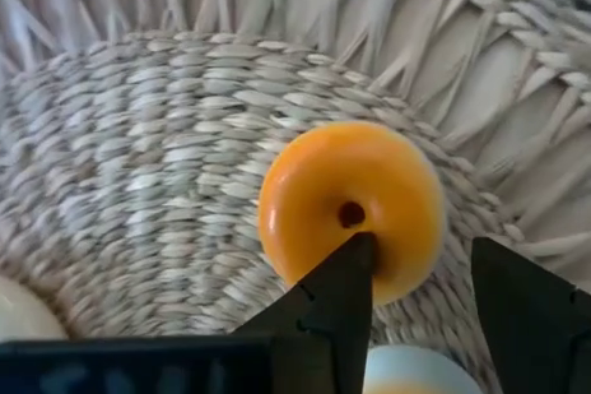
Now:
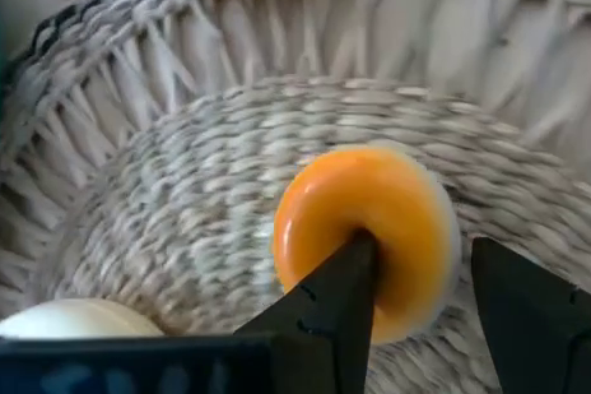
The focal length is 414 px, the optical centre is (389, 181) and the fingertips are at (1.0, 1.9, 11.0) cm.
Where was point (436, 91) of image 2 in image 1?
[294, 44]
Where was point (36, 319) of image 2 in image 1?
out of view
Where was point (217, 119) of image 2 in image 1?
[80, 76]
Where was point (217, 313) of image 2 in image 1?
[92, 269]
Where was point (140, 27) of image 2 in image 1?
out of view
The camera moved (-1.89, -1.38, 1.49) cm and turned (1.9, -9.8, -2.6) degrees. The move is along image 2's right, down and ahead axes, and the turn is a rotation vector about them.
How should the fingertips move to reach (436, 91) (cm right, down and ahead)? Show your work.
Same point in image 1: (294, 44)
Lens distortion: small
With the camera's turn undone = (294, 44) rotated by (-1.9, 9.8, 2.6) degrees = (373, 60)
Parallax in x = 373 − 436 = -63 px
Pixels from centre = 373 − 389 = -16 px
Depth = (focal length × move right − pixels from centre × move ahead) ÷ parallax = (414 × (-1.89) − (-16) × 1.49) ÷ (-63) = (-782.46 − (-23.84)) ÷ (-63) = -758.62 ÷ (-63) = 12.0 cm
Right of the camera = (x − centre x) × depth ÷ focal length = (436 − 389) × 12.0 ÷ 414 = 1.4 cm
Down from the camera = (y − centre y) × depth ÷ focal length = (91 − 181) × 12.0 ÷ 414 = -2.6 cm
Offset = (right, down, depth) − fingertips = (1.4, -2.6, 12.0) − (1.0, 1.9, 11.0) = (0.4, -4.5, 1.0) cm
Between the fingers? no
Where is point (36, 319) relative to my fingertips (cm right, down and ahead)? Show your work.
Same point in image 1: out of view, so can't triangulate
Depth ≈ 14.2 cm
Right of the camera ≈ -12.3 cm
Down from the camera ≈ 4.8 cm
Offset = (right, down, depth) − fingertips = (-12.3, 4.8, 14.2) − (1.0, 1.9, 11.0) = (-13.3, 2.9, 3.2) cm
Between the fingers? no
